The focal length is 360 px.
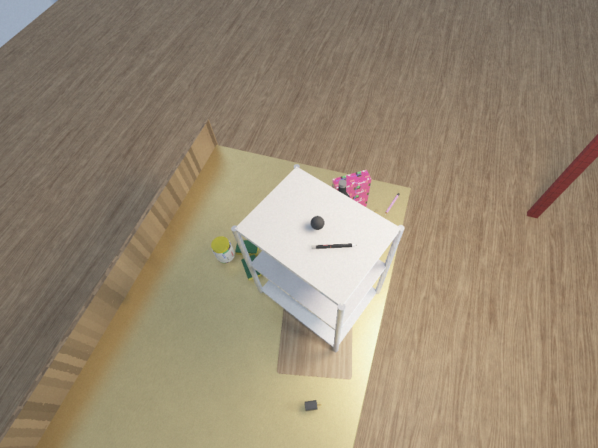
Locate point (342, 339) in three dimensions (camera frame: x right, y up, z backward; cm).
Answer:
(16.6, -43.9, -135.4)

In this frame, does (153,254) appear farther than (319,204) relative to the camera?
Yes

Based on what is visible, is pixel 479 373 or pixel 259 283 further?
pixel 479 373

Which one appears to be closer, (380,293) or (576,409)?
(380,293)

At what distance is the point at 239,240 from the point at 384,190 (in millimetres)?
890

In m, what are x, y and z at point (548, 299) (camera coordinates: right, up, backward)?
(1.586, -0.478, -2.267)

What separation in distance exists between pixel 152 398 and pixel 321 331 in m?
0.660

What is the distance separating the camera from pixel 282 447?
1196mm

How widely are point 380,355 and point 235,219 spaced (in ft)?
4.050

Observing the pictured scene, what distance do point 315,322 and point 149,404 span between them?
66.7 cm

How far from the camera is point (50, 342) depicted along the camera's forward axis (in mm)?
2312

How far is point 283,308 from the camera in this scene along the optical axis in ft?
4.684

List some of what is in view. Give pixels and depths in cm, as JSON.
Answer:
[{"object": "ball", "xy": [317, 222], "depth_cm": 98.9}, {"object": "charger", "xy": [312, 405], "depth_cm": 122.2}, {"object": "jar", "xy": [223, 249], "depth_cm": 147.3}, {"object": "pen", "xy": [333, 246], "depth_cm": 98.0}]

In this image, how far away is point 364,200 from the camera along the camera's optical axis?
162.0 cm

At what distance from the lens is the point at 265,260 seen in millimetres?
1257

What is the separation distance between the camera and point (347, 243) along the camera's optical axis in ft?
3.259

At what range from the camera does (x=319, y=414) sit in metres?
1.241

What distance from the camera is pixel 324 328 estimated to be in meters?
1.372
